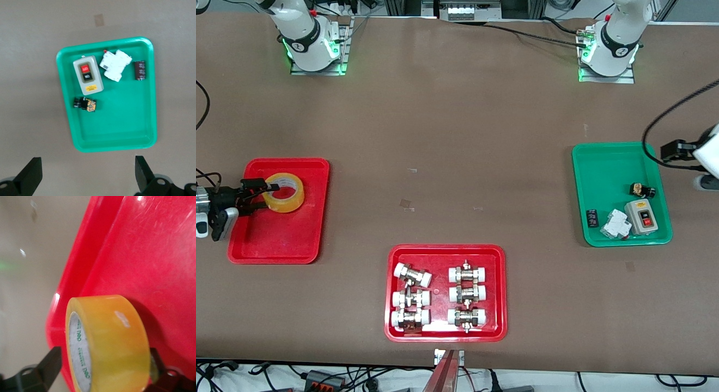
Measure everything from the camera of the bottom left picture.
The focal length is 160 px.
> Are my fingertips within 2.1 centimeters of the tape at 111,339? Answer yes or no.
No
